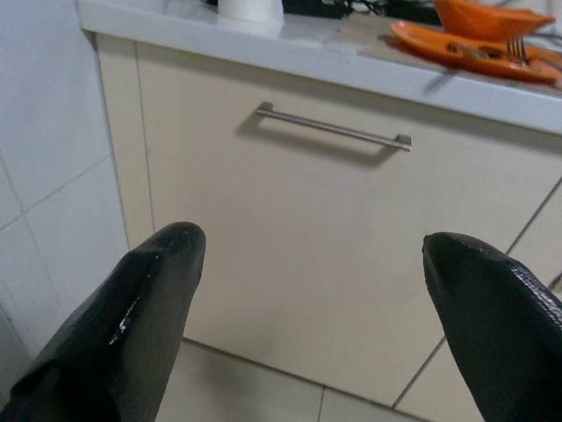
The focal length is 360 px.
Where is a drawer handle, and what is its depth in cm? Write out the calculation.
Location: (334, 127)
Endpoints: (257, 107), (411, 144)
Apparent size = √((411 - 257)² + (144 - 107)²) = 158 px
Physical size ≈ 19.5 cm
Depth = focal length · physical size / apparent size = 360 · 19.5 / 158 = 44.4 cm
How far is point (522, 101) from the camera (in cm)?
37.4
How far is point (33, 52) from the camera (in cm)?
39.6
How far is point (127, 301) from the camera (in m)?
0.064
